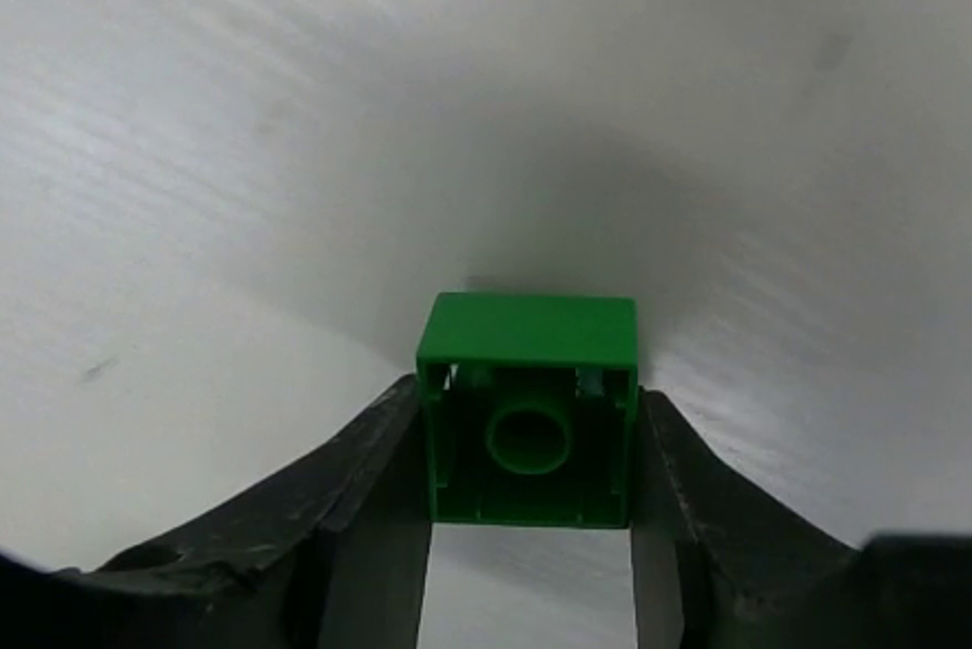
How far is the small green lego located at (528,346) from the end of the gripper fingers? Answer: Looks like 2.3 centimetres.
